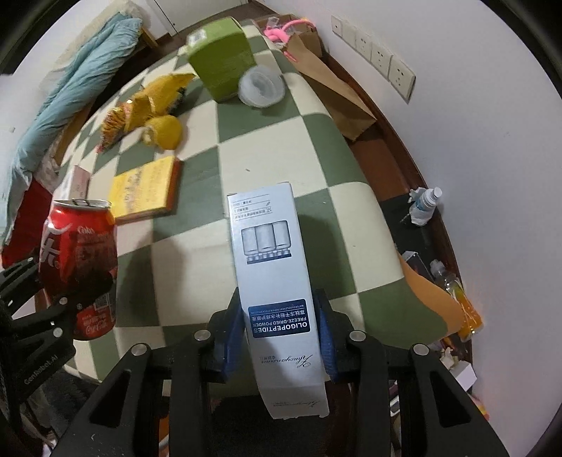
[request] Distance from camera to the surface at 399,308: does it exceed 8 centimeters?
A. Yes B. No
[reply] A
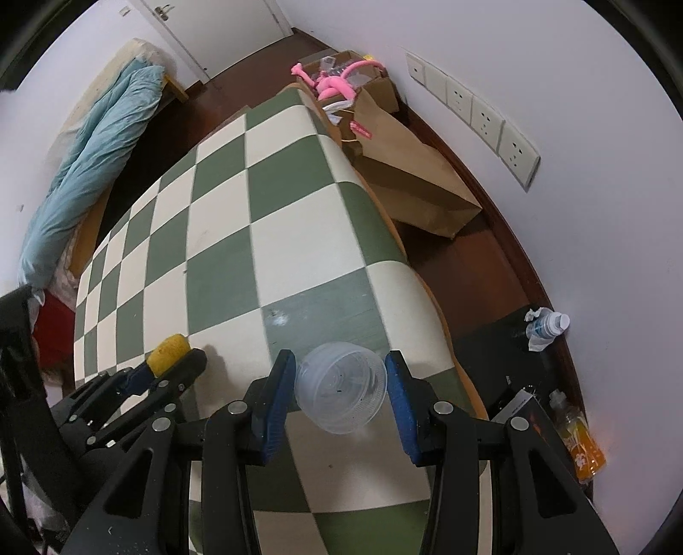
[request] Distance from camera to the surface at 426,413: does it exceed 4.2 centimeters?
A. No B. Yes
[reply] B
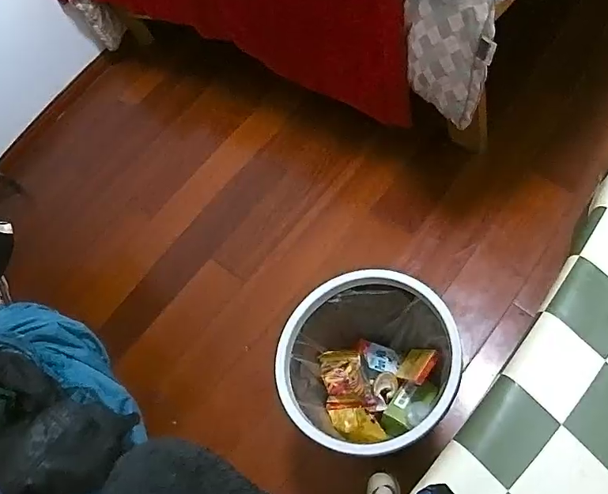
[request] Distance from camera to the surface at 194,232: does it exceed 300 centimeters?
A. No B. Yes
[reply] A
